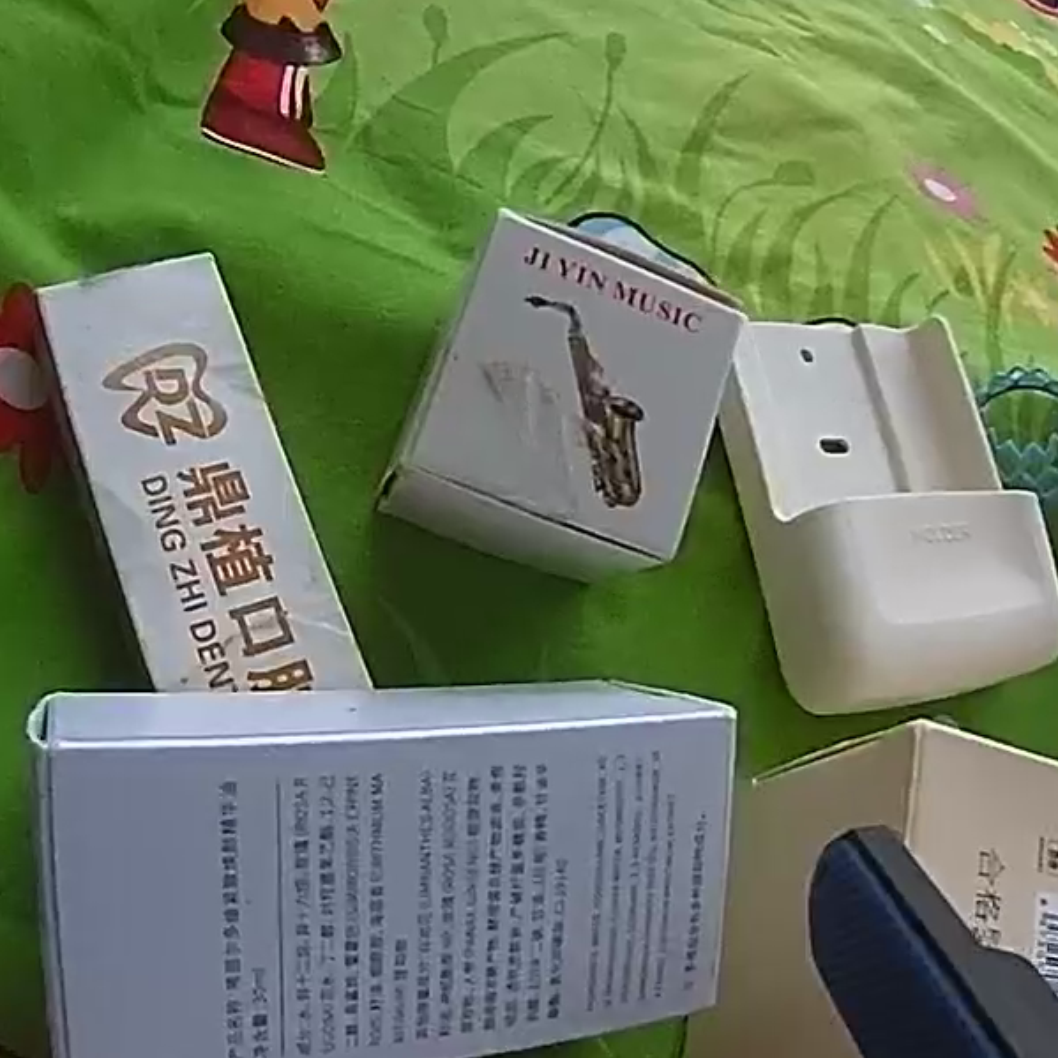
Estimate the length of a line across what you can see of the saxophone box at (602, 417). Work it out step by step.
Actual size ≈ 4.1 cm
Opposite edges: (431, 355), (707, 456)
Size in the image = √((707 − 431)² + (456 − 355)²) = 294 px
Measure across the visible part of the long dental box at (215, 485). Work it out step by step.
Actual size ≈ 3.0 cm
Opposite edges: (99, 527), (287, 460)
Size in the image = √((287 − 99)² + (527 − 460)²) = 200 px
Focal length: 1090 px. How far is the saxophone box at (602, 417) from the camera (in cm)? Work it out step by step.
Distance from the camera = focal length × actual size / size in the image = 1090 × 4.1 / 294 = 15.2 cm
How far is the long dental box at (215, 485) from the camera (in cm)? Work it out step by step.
Distance from the camera = focal length × actual size / size in the image = 1090 × 3.0 / 200 = 16.4 cm
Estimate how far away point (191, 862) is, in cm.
10.8
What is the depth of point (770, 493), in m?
0.182
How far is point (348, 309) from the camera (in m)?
0.188
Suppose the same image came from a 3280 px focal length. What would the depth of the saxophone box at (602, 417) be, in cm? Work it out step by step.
Distance from the camera = focal length × actual size / size in the image = 3280 × 4.1 / 294 = 45.7 cm
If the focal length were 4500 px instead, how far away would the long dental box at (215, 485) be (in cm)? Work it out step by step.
Distance from the camera = focal length × actual size / size in the image = 4500 × 3.0 / 200 = 67.5 cm
